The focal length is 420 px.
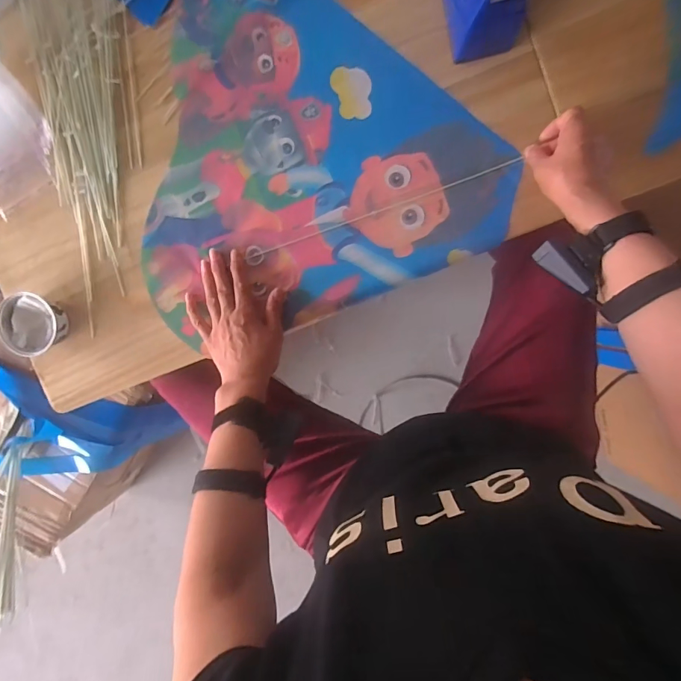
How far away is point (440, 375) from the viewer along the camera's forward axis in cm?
112.3

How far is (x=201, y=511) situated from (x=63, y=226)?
446mm

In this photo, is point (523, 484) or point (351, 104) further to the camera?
point (351, 104)

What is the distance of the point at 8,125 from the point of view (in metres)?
0.58

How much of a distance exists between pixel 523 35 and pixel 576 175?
233 millimetres

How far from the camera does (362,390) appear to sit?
113.8 centimetres

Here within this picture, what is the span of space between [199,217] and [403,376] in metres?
0.72

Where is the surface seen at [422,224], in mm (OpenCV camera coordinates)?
(110, -155, 559)

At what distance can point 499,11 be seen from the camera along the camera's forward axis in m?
0.46

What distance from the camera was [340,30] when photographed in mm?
545

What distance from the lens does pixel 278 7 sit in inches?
21.60

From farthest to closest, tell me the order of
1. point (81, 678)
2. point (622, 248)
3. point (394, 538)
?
point (81, 678), point (622, 248), point (394, 538)

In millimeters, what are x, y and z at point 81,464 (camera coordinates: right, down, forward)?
(-517, 248, 830)

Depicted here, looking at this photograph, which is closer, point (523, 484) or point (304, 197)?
point (523, 484)

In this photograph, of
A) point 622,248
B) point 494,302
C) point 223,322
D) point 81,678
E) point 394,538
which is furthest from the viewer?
point 81,678

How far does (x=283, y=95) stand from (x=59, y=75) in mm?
300

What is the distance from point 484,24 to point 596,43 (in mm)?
198

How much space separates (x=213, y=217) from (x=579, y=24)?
0.55m

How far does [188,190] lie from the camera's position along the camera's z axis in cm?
57.5

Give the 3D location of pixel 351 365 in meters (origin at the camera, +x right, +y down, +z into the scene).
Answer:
(0.030, 0.069, 1.135)

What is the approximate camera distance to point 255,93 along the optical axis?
566 millimetres

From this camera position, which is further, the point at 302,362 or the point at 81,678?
the point at 81,678

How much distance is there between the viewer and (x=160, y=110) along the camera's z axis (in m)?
0.57
